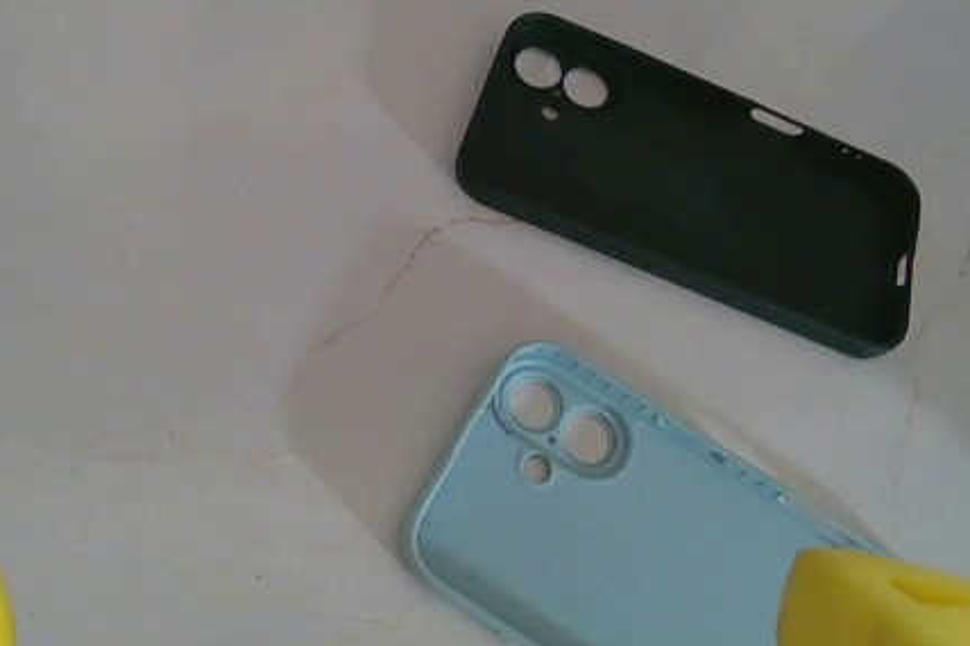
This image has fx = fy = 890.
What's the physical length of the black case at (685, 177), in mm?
Looks like 151 millimetres.
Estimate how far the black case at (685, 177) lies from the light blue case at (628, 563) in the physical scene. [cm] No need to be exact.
Roughly 13 centimetres in a straight line.
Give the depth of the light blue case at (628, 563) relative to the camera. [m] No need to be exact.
0.23 metres or so.
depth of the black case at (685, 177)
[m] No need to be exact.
Around 0.29 metres.
